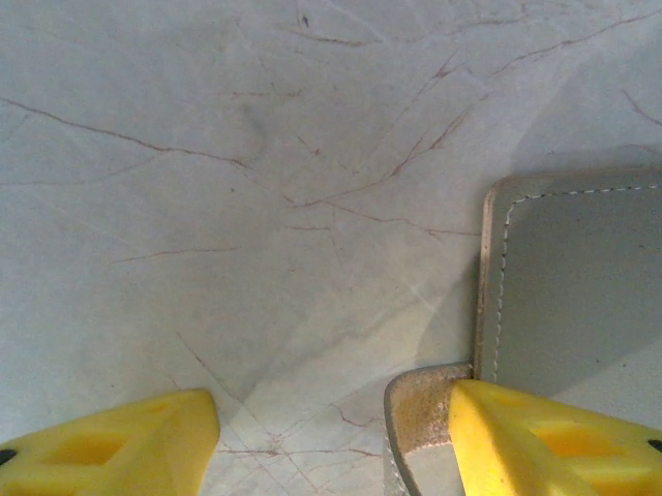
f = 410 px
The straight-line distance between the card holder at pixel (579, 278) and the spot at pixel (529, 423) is 3.3 centimetres.
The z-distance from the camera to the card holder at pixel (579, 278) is 8.4 centimetres.
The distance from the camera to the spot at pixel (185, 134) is 7.2 centimetres.
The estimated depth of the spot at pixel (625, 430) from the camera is 6.6 centimetres.
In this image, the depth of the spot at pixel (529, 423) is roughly 6.9 centimetres.
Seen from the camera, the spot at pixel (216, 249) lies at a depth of 7.9 centimetres.
